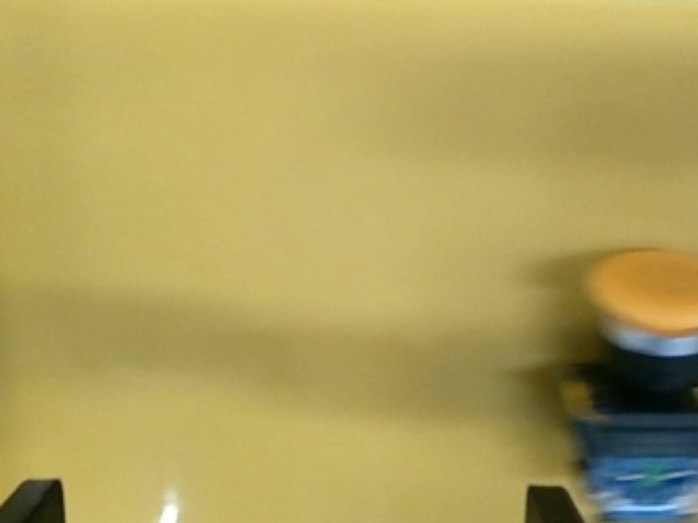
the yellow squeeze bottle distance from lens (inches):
Not in the image
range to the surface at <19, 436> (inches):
10.7
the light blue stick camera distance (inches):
Not found
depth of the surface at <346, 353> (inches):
10.0
